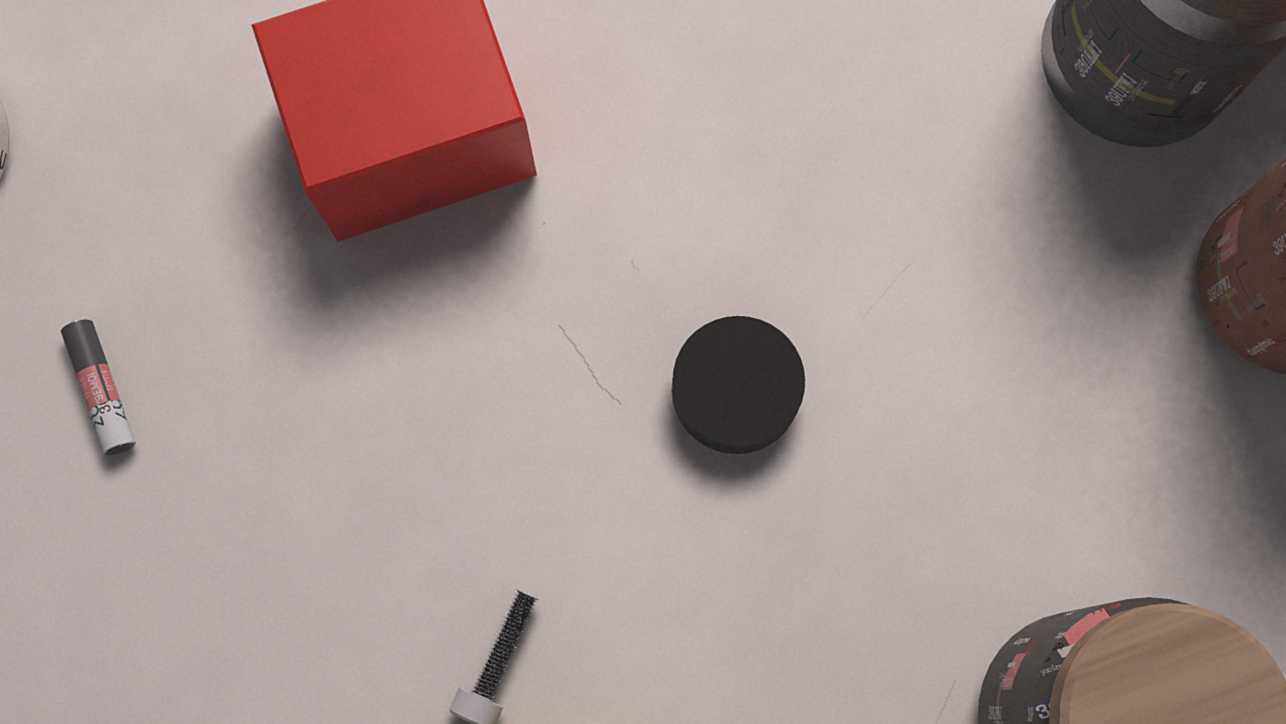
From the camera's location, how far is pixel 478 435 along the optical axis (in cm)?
53.0

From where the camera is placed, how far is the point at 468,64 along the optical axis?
49.7 centimetres

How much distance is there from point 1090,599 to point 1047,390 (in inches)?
2.68

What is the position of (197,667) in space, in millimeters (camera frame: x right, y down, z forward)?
(-140, 96, 516)

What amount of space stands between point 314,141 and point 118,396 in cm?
11.0

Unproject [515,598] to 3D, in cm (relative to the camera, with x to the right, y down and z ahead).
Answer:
(-4.0, 7.4, 51.0)

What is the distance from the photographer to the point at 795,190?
0.55 metres

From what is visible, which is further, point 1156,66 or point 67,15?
point 67,15

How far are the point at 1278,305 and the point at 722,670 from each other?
20.1 centimetres

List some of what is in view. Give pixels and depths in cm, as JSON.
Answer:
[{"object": "battery", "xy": [97, 387], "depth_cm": 52.3}, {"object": "bolt", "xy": [480, 697], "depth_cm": 50.2}]

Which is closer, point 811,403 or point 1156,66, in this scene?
point 1156,66

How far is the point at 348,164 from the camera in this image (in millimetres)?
491

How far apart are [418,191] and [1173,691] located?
270 millimetres

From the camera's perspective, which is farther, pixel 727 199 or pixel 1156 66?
pixel 727 199

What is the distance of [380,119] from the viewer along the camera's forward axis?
0.49 meters

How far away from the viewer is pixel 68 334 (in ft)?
1.73

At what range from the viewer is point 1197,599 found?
52.0 centimetres

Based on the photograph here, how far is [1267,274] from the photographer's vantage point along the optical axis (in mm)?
480
